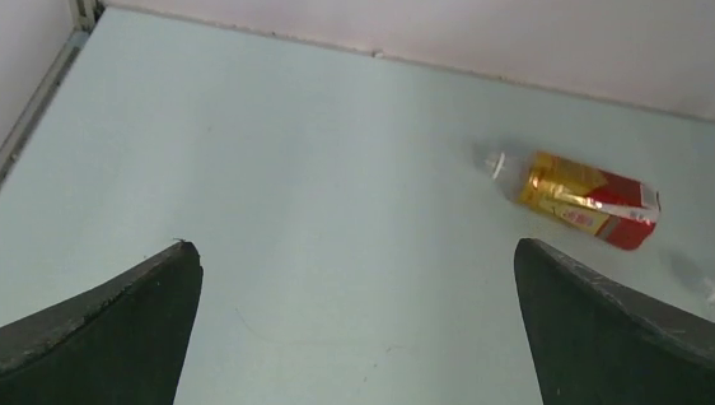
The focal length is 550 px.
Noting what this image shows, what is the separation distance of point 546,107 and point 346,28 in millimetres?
287

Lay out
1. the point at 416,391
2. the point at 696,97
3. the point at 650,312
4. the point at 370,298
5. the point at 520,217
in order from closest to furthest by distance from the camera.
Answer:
1. the point at 650,312
2. the point at 416,391
3. the point at 370,298
4. the point at 520,217
5. the point at 696,97

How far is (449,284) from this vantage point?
1.752ft

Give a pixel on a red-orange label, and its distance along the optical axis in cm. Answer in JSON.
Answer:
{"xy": [582, 199], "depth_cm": 55.8}

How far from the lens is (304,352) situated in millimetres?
468

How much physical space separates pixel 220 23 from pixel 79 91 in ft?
0.67

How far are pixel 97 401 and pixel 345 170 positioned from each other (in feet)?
1.63

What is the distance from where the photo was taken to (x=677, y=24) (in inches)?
26.99

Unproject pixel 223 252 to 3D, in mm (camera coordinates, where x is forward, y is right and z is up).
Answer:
(508, -124, -46)

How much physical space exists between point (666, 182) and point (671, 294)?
170 millimetres

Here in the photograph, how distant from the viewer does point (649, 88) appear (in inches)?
30.14

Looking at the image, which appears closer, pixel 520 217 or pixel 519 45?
pixel 520 217

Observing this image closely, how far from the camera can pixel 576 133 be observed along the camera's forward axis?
70.9cm

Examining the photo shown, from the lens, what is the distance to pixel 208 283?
48.7cm

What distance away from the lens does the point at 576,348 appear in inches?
4.21

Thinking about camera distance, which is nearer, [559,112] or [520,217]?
[520,217]

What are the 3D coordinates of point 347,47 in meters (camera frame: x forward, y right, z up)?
(0.722, -0.013, 0.206)

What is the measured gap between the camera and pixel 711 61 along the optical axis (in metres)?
0.73
